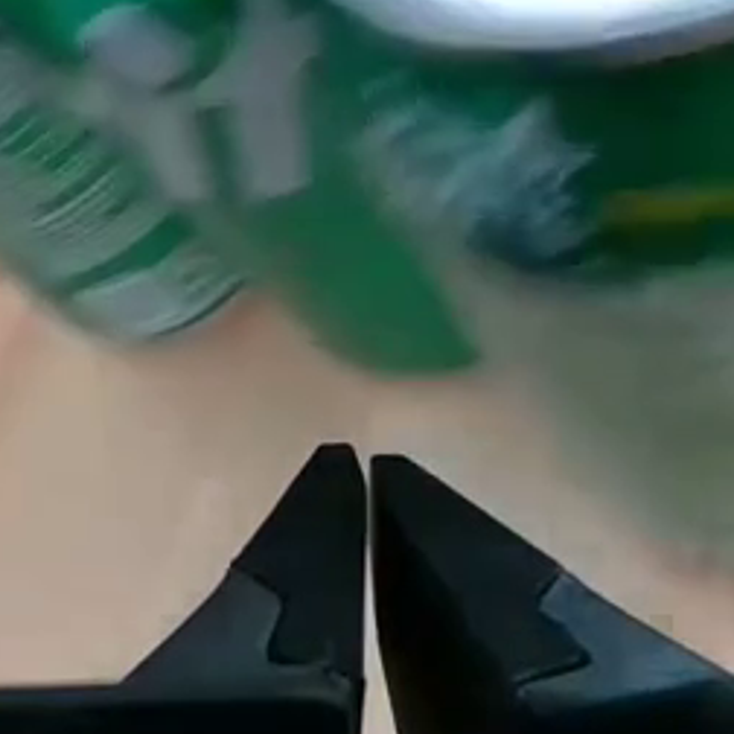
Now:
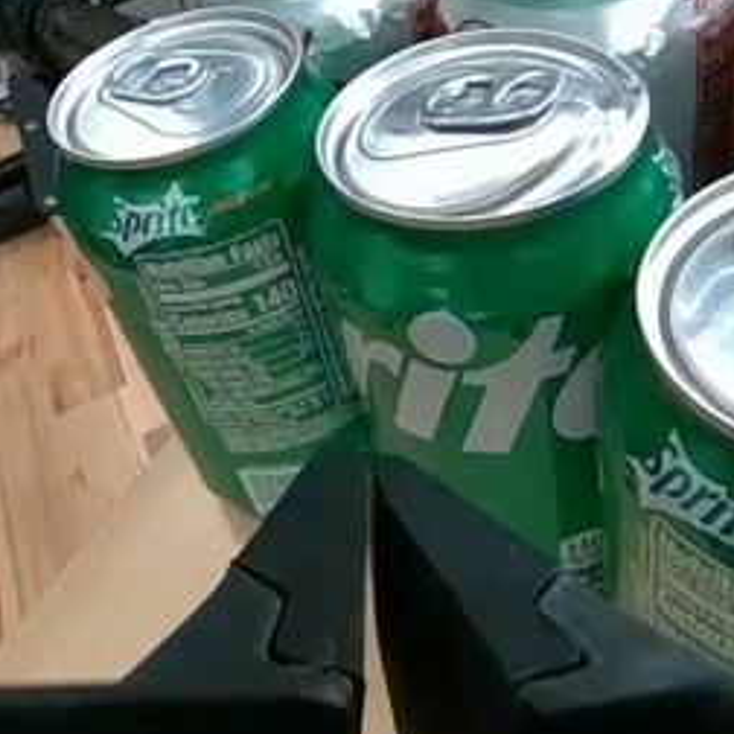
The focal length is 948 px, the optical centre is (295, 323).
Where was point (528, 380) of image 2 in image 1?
[284, 73]
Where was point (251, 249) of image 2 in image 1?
out of view
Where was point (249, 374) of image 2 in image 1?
[15, 178]
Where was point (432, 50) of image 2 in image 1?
out of view
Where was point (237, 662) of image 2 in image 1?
on the gripper
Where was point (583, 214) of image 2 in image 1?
out of view
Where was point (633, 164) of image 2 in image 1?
out of view
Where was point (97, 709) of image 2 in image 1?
on the gripper
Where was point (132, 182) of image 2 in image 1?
out of view
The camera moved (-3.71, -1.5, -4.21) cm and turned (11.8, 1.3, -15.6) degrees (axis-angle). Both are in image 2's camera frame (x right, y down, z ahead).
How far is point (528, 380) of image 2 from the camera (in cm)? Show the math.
In image 1: (284, 73)
Lens distortion: small
Without the rotation = (284, 73) rotated by (-11.8, -1.3, 15.6) degrees = (303, 275)
Parallax in x = 303 - 528 = -225 px
Pixels from centre = 303 - 295 = 8 px
Depth = (focal length · move right - pixels from centre · move ahead) / parallax = (948 · (-3.71) - 8 · (-4.21)) / (-225) = (-3517.08 - (-33.68)) / (-225) = -3483.4 / (-225) = 15.5 cm
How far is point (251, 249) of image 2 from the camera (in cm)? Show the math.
In image 1: out of view, so can't triangulate
Estimated depth ≈ 18.3 cm
